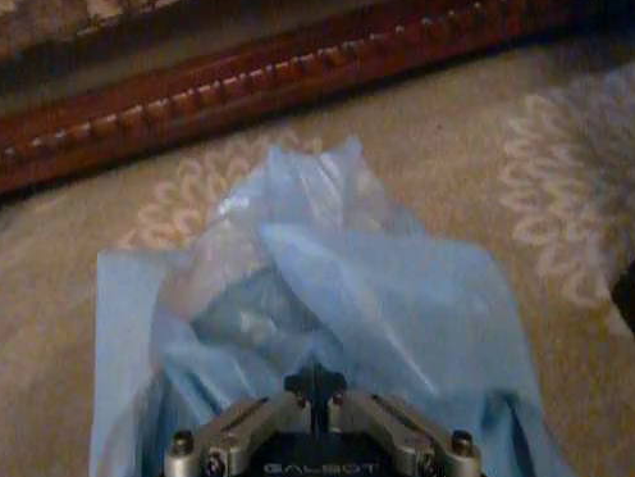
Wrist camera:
How far away does point (328,263) sit from the point where this was shot?
about 20.9cm
As seen in the photo, which lies farther from the camera: point (110,230) or point (630,396)?
point (110,230)
Could you work out the distance between point (328,263) and point (630,396)?
about 45.3cm
how far away is point (23,469) from the camera in this shot
about 48.4cm
Looking at this photo, what's the depth of point (23,289)?
about 63.2cm
